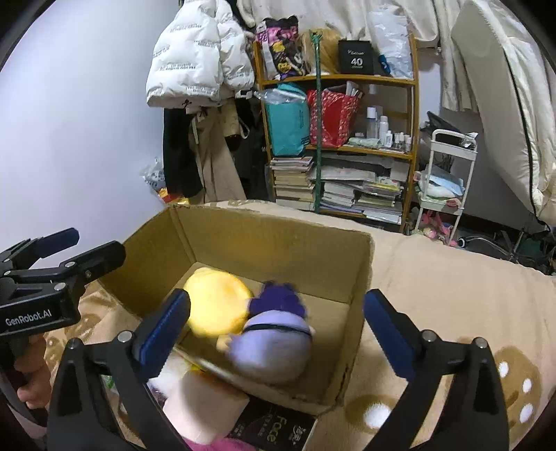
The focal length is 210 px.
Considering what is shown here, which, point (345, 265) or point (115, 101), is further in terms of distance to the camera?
point (115, 101)

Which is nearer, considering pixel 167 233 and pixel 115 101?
pixel 167 233

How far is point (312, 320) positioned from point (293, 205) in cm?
90.7

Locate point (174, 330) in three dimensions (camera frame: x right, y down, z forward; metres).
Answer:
(-0.047, 0.046, 0.082)

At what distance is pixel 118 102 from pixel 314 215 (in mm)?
1139

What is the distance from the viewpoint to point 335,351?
7.75 inches

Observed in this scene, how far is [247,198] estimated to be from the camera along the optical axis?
1207 millimetres

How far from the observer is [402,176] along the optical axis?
85.7 centimetres

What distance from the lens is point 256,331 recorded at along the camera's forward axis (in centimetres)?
17.5

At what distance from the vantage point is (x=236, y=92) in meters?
0.78

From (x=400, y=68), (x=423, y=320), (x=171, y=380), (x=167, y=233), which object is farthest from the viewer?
(x=400, y=68)

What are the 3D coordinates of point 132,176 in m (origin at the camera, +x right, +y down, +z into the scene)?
(-0.783, -0.292, 0.941)

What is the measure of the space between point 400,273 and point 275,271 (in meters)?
0.18

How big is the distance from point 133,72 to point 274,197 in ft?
3.63

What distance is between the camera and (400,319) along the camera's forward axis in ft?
0.24

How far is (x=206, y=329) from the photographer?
195mm

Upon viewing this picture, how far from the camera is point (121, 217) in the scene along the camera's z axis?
0.94 m

